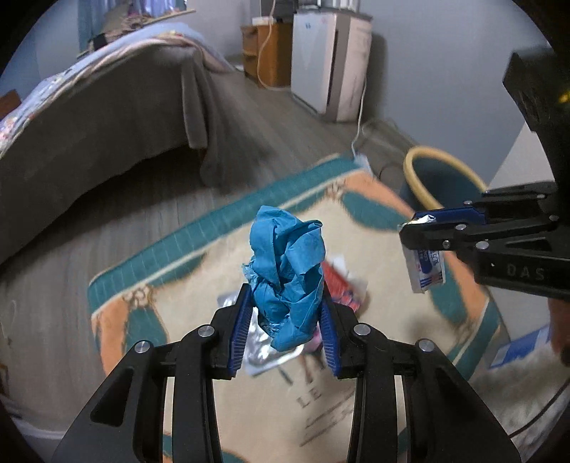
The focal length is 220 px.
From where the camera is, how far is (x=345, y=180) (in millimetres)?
351

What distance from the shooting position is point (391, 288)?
252 millimetres

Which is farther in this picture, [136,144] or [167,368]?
[136,144]

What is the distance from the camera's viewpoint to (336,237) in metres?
0.296

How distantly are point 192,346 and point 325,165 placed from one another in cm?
36.1

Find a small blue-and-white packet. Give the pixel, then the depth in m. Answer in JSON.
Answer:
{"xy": [427, 270], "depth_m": 0.135}

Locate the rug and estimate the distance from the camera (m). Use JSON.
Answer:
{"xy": [177, 285], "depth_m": 0.245}

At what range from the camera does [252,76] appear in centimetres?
133.9

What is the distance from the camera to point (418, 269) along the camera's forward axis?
13.7 centimetres

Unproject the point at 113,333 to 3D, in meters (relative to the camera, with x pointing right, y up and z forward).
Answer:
(-0.222, -0.127, 0.195)

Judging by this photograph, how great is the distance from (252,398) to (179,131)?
2.115 ft

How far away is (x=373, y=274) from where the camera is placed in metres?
0.264

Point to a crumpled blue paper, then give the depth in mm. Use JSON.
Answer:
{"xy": [286, 274], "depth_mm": 105}

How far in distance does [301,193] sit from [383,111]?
908 mm

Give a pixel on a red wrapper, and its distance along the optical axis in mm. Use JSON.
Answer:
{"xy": [338, 285], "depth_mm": 229}

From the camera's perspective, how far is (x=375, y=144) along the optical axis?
34.47 inches

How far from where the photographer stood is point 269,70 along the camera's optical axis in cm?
118.9

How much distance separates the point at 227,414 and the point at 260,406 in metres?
0.037

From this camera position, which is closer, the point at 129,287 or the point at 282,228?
the point at 282,228

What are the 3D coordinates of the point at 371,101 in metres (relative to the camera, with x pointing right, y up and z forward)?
(0.445, 0.696, 0.927)

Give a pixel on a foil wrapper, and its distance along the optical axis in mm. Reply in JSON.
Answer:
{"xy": [259, 347], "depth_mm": 207}

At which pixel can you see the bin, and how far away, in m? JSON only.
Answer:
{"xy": [416, 177], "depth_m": 0.334}

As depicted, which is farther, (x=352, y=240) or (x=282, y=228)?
(x=352, y=240)
